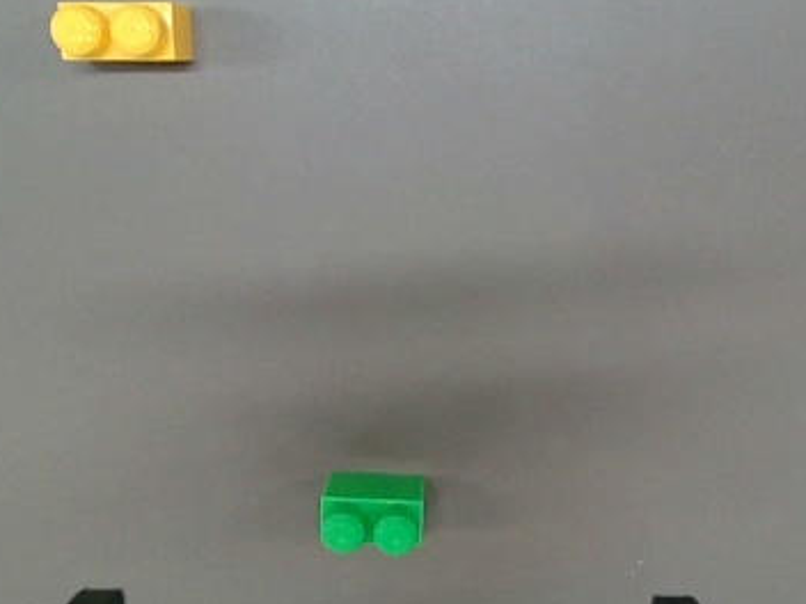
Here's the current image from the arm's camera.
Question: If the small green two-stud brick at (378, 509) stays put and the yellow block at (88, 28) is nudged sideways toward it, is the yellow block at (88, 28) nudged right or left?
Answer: right

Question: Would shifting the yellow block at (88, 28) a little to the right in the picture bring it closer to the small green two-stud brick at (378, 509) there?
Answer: yes

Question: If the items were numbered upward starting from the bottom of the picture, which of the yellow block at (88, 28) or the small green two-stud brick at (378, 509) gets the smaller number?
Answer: the small green two-stud brick

